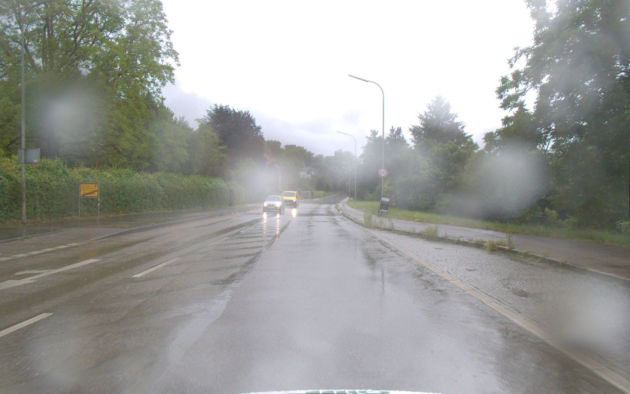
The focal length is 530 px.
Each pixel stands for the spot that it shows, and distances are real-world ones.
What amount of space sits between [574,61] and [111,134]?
102ft

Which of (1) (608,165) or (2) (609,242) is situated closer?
(2) (609,242)

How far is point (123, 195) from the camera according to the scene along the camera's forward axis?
99.8 ft

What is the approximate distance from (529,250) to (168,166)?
32.7 m

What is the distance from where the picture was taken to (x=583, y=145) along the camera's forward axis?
1909 cm

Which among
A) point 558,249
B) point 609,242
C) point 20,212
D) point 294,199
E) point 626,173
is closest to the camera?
point 558,249

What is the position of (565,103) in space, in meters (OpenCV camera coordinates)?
(9.28, -3.26, 20.06)

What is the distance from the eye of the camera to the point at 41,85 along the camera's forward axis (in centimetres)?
3569

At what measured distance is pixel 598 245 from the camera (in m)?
14.7

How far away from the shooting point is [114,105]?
40.7 metres

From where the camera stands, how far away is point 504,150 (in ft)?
69.9

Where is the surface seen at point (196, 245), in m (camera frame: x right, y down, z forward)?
(-3.44, 1.36, 14.75)

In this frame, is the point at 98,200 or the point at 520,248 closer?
the point at 520,248

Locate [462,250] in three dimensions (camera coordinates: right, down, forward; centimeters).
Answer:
(407, 155, 1519)

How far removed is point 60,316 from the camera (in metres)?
6.37

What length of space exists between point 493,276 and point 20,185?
1902 cm

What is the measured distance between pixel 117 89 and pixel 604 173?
29.8m

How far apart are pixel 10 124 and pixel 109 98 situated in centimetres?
734

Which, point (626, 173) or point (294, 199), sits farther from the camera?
point (294, 199)

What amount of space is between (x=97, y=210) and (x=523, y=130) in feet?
69.3

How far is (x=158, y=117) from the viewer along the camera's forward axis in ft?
156

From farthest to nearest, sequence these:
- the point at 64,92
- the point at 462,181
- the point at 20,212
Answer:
the point at 64,92, the point at 462,181, the point at 20,212

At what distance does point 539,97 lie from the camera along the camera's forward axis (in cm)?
2107
